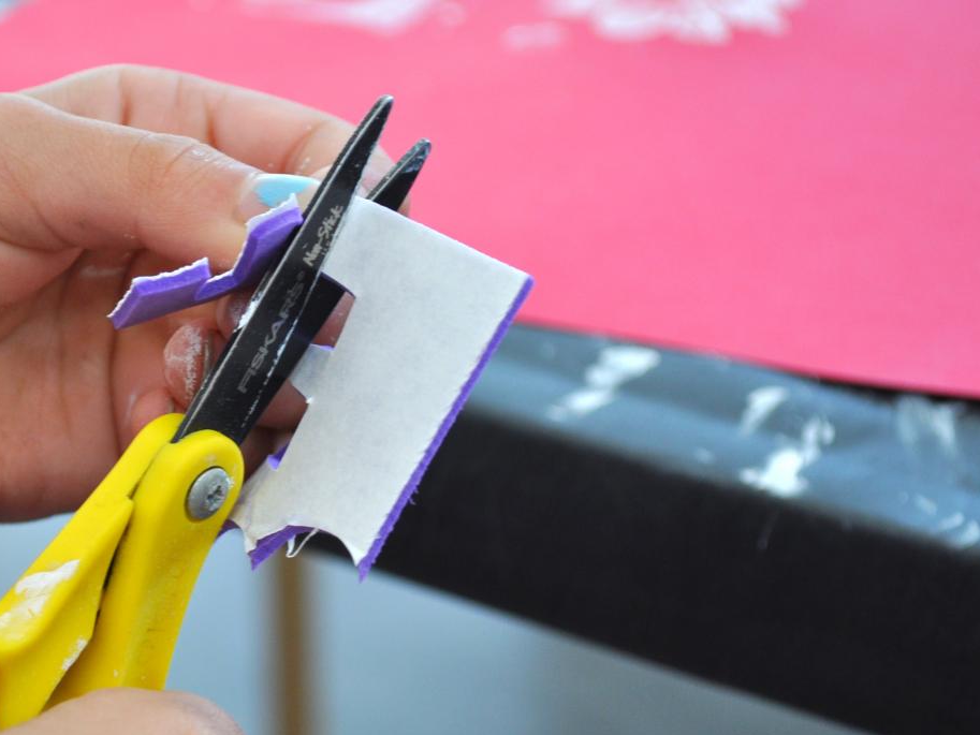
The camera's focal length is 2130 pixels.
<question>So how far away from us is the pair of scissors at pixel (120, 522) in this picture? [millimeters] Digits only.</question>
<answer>293</answer>
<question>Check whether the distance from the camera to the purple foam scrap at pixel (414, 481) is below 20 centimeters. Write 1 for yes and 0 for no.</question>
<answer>0</answer>
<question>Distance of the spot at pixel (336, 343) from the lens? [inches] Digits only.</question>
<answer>12.1</answer>
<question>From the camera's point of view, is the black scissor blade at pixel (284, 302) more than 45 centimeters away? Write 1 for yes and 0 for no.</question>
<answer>0</answer>
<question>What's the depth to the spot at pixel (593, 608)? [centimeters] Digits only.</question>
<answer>33.3</answer>
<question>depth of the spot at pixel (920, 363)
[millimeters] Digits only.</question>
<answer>341</answer>
